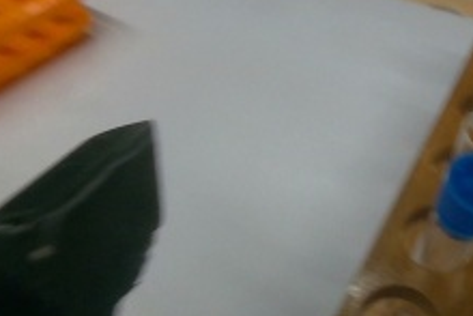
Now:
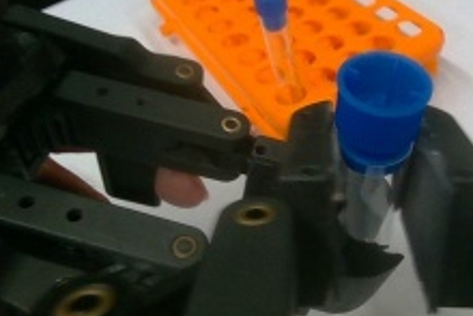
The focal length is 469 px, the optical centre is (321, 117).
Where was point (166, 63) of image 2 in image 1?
out of view
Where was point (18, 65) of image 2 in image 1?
out of view
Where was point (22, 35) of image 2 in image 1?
out of view
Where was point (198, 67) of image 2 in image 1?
out of view
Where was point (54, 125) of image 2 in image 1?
moved
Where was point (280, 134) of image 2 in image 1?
out of view
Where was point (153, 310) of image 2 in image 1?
on the gripper
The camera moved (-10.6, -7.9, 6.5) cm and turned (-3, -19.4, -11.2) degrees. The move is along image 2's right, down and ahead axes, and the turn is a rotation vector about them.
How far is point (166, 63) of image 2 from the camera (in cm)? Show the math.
In image 1: out of view, so can't triangulate
Depth ≈ 13.4 cm
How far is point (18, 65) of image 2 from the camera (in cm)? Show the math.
In image 1: out of view, so can't triangulate
Depth ≈ 11.9 cm
